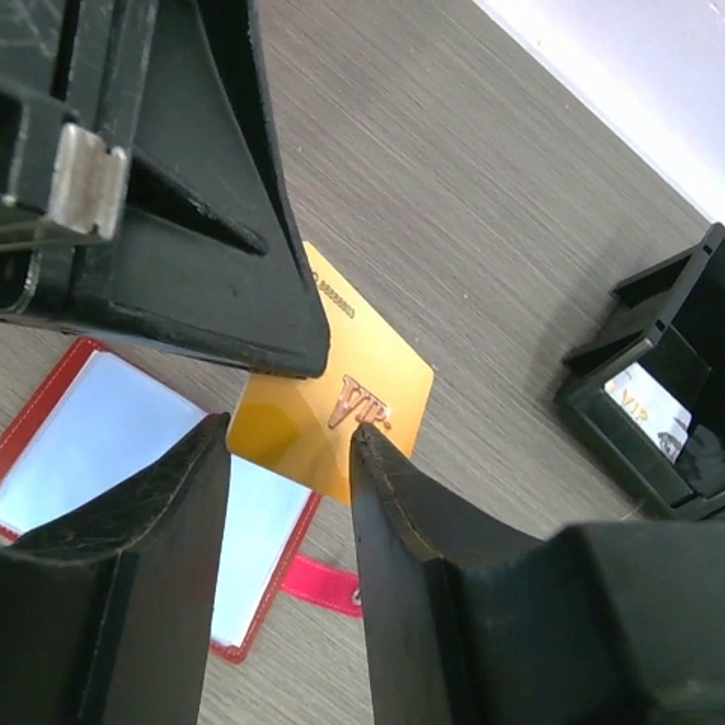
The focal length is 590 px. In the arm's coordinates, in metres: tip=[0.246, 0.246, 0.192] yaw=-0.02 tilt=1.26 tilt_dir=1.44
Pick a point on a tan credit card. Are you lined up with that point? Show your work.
Tan credit card: pixel (293, 426)
Going straight down, the gripper lands at: (287, 433)
Gap right in the picture ≈ 0.000 m
Gap up in the picture ≈ 0.000 m
Picture right, in the arm's axes = (cos(yaw), sin(yaw)) = (cos(-0.02), sin(-0.02)) = (1.000, -0.020)
Picture up, in the arm's axes = (-sin(yaw), cos(yaw)) = (0.020, 1.000)
Move = gap right · picture right + gap up · picture up = 0.000 · (1.000, -0.020) + 0.000 · (0.020, 1.000) = (0.000, 0.000) m
Target = tip + move = (0.246, 0.246) + (0.000, 0.000) = (0.246, 0.246) m
Distance to move = √(0.000² + 0.000²) = 0.000 m
Lined up (within 0.02 m)? 0.000 < 0.02, so yes
